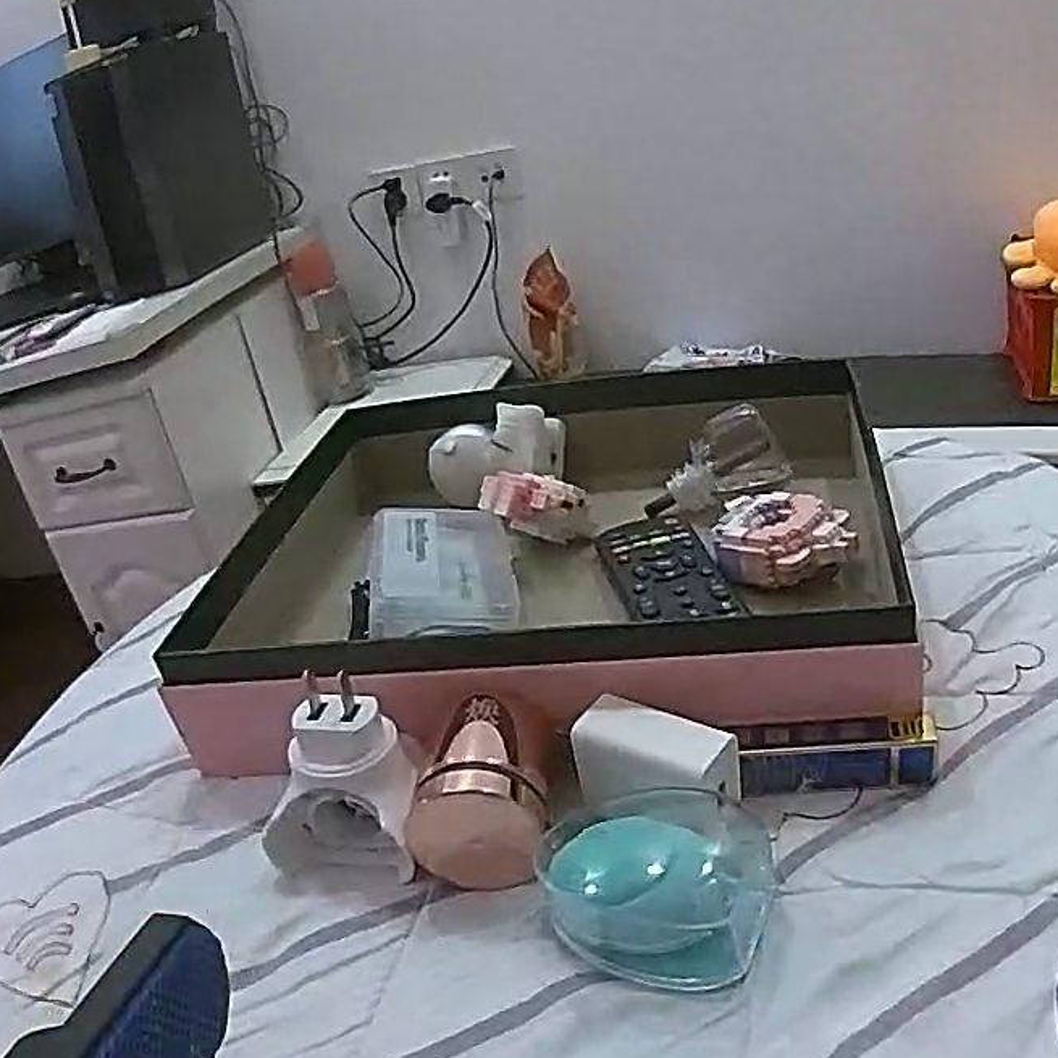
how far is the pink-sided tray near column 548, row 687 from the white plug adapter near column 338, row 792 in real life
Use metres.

About 0.079 metres.

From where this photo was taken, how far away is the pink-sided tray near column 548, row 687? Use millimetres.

About 334 millimetres.

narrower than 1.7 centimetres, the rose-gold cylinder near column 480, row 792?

Nope.

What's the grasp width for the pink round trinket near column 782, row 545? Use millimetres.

About 59 millimetres.

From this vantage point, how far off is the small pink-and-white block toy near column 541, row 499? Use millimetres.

About 446 millimetres.

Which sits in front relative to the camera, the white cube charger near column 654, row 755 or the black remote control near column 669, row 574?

The white cube charger.

